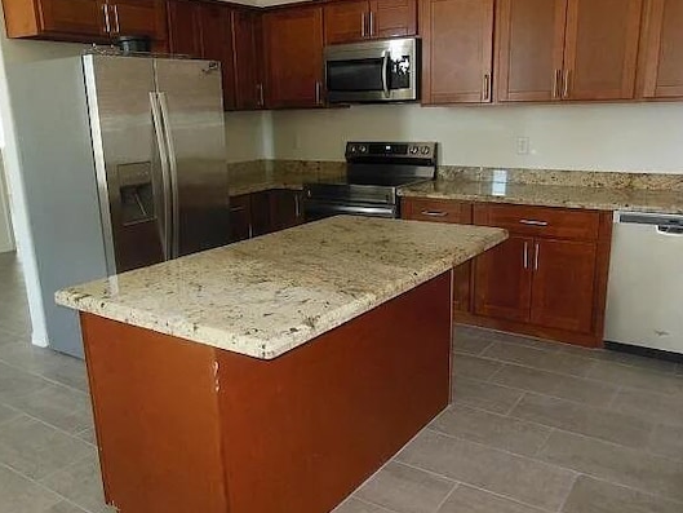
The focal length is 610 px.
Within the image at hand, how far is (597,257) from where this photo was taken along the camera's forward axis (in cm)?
345

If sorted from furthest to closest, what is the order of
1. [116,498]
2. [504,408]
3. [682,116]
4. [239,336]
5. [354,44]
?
[354,44], [682,116], [504,408], [116,498], [239,336]

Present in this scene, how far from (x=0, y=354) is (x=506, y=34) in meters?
3.63

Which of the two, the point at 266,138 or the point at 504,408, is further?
the point at 266,138

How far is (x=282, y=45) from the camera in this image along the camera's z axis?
469 centimetres

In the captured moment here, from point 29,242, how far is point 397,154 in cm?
260

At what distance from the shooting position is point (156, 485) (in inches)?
74.3

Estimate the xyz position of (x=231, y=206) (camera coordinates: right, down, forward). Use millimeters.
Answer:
(-804, -368, 4487)

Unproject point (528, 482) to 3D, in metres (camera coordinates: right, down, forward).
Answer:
(0.71, 0.86, 2.34)

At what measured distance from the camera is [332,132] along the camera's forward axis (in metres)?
5.05

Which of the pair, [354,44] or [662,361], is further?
[354,44]

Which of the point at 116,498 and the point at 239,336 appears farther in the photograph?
the point at 116,498

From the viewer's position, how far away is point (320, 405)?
204 cm

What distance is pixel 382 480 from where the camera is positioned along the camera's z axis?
7.77ft

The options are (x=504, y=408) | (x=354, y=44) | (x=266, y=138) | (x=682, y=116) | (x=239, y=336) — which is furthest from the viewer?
(x=266, y=138)

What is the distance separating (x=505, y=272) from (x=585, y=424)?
122 centimetres

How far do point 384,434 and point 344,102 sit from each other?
2.70 metres

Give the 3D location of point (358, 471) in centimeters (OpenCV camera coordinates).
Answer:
(6, 81, 230)

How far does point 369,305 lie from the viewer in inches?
67.7

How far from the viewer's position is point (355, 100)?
14.3ft

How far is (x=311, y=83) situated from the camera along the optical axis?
4.61 metres

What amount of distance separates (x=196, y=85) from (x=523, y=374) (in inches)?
97.2

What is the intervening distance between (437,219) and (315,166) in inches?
61.8
